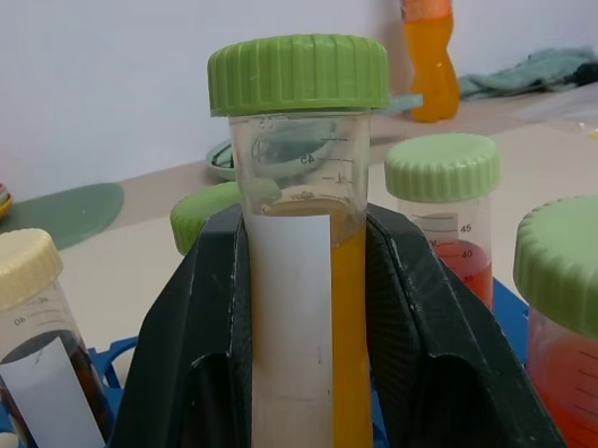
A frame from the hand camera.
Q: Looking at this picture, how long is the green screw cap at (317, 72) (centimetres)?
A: 3.2 cm
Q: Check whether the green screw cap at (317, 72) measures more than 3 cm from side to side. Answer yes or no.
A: No
